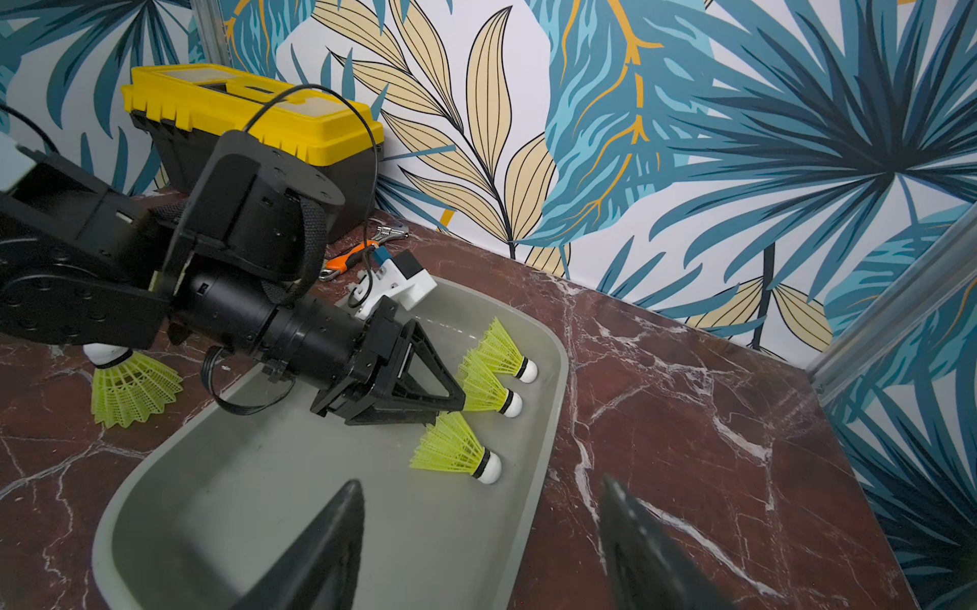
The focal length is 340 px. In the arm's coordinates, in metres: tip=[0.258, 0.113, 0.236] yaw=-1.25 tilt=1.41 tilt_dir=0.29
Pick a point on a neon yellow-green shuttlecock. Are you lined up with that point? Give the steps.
Neon yellow-green shuttlecock: at (500, 354)
Spot straight below the gripper: below the image
Offset right in the image ≈ 0.049 m
Offset up in the image ≈ 0.239 m
Image right, in the arm's axes = (cos(yaw), sin(yaw)) = (cos(-1.25), sin(-1.25)) = (0.315, -0.949)
Image up, in the arm's axes = (-sin(yaw), cos(yaw)) = (0.949, 0.315)
Move = offset right × image right + offset up × image up = 0.049 × (0.315, -0.949) + 0.239 × (0.949, 0.315) = (0.242, 0.029) m
Goal = tip + move = (0.258, 0.113) + (0.242, 0.029) = (0.500, 0.142) m
Length of the move = √(0.242² + 0.029²) = 0.244 m
Lined up (within 0.02 m)? 0.244 ≥ 0.02, so no
